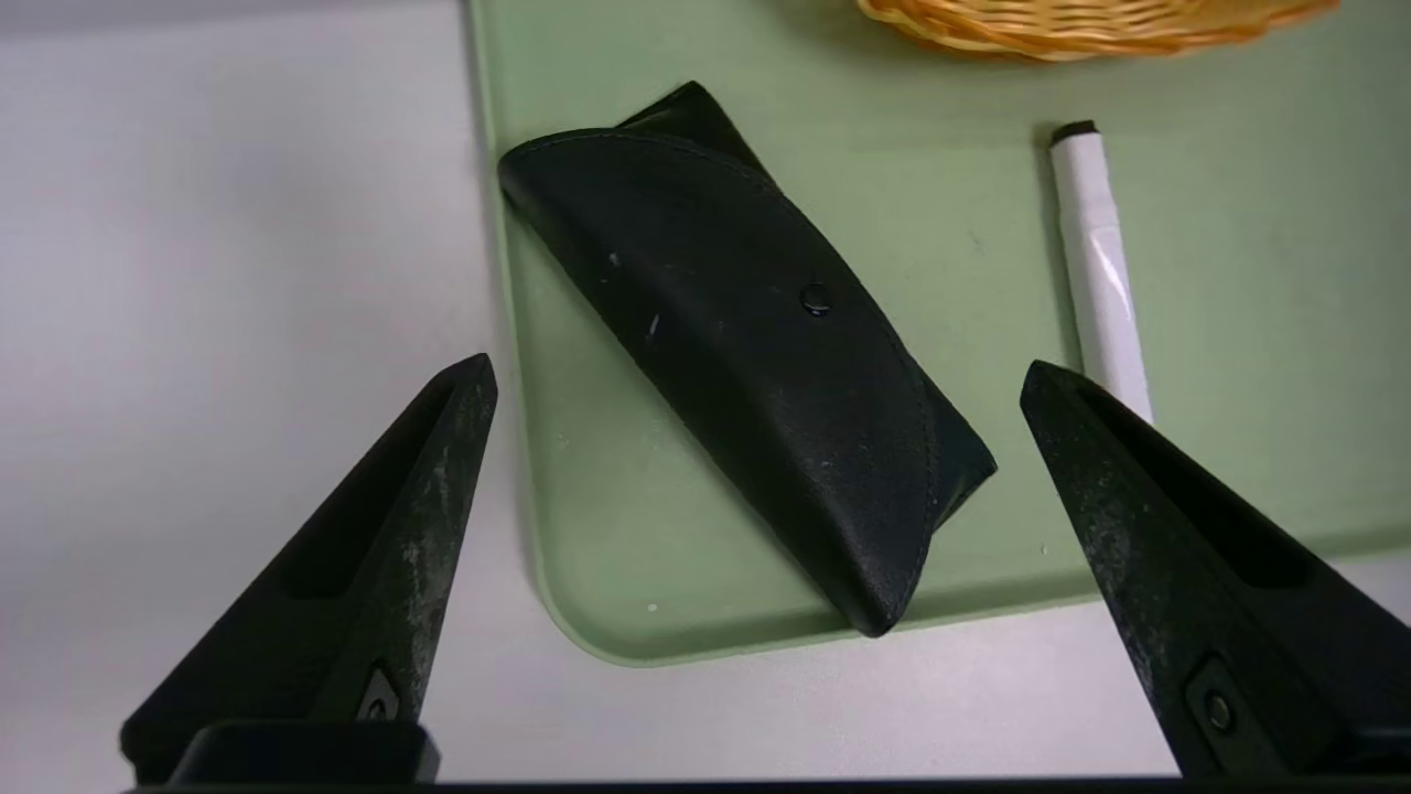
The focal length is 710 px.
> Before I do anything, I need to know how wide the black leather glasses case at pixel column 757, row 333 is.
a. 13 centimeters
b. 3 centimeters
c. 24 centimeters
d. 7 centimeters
d. 7 centimeters
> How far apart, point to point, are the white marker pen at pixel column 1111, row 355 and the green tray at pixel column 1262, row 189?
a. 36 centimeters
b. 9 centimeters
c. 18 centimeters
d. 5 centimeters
b. 9 centimeters
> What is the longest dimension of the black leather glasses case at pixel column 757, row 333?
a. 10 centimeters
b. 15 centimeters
b. 15 centimeters
